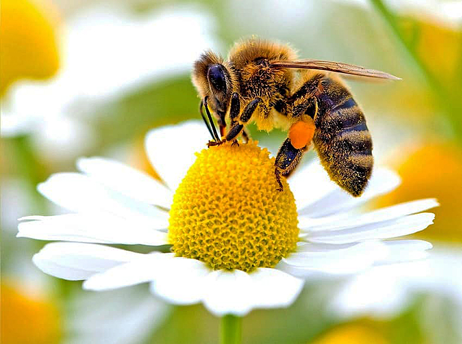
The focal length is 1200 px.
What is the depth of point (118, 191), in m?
0.072
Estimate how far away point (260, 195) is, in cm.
6.5
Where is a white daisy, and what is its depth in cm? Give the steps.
Pixel: (216, 225)
Endpoints: (21, 219), (423, 228)
Size in pixels = sqrt((423 - 21)^2 + (228 - 219)^2) = 402 px
True size ≈ 2.2 cm
Distance = focal length * true size / size in pixels = 1200 * 2.2 / 402 = 6.6 cm
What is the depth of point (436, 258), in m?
0.086
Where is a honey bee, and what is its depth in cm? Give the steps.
Pixel: (289, 107)
Endpoints: (197, 61), (371, 150)
Size in pixels = sqrt((371 - 197)^2 + (150 - 61)^2) = 195 px
True size ≈ 1.1 cm
Distance = focal length * true size / size in pixels = 1200 * 1.1 / 195 = 6.8 cm
